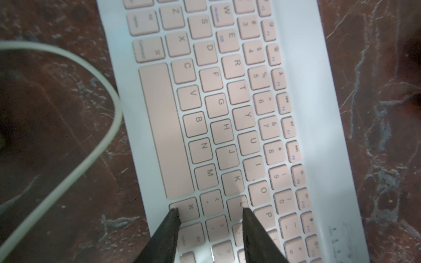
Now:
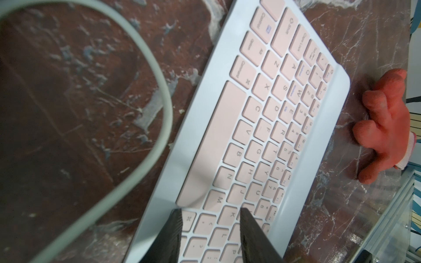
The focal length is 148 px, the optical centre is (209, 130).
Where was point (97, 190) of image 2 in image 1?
[104, 187]
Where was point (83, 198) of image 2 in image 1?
[95, 194]
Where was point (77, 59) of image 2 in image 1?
[86, 88]
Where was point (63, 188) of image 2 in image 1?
[81, 186]
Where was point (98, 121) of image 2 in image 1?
[102, 131]
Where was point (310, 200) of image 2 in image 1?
[370, 210]
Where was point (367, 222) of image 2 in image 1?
out of view
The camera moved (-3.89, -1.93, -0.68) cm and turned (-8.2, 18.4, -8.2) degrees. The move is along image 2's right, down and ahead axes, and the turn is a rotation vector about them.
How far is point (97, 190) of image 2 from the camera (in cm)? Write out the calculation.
Match in image 1: (104, 187)
Lens distortion: small, but non-square pixels can throw off triangulation
Estimated depth ≈ 7.9 cm
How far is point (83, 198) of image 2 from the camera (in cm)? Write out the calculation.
Match in image 1: (95, 194)
Lens distortion: small, but non-square pixels can throw off triangulation
Estimated depth ≈ 7.7 cm
